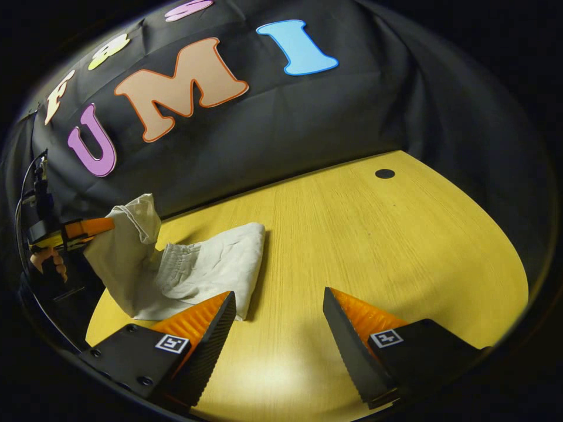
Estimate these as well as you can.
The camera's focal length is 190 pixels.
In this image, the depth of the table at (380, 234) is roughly 12 in.
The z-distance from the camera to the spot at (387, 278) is 9 in.
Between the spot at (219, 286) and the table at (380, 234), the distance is 12 in.
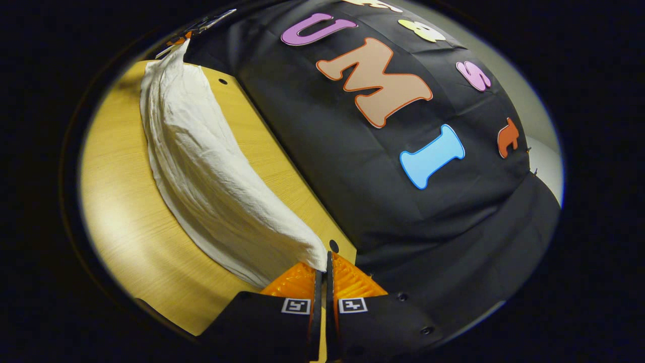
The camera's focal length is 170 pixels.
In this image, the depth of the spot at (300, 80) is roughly 20 in.
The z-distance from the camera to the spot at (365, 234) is 26 in.
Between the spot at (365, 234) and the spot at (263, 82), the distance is 35 in.
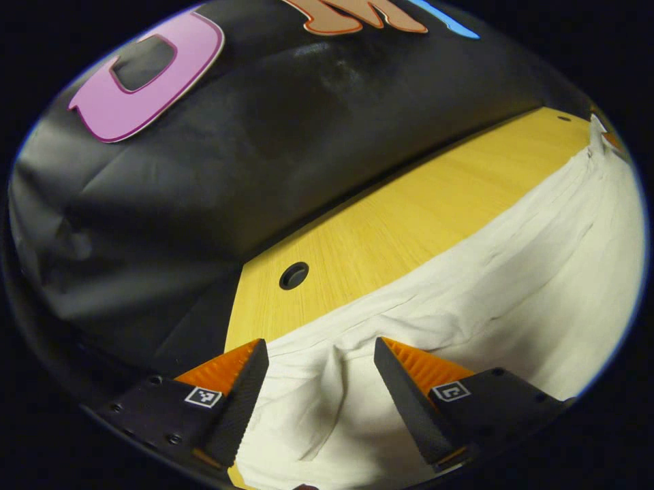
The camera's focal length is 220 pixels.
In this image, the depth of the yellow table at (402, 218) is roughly 11 in.
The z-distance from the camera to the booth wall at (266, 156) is 11 in.
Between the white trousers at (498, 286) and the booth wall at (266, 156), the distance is 13 in.
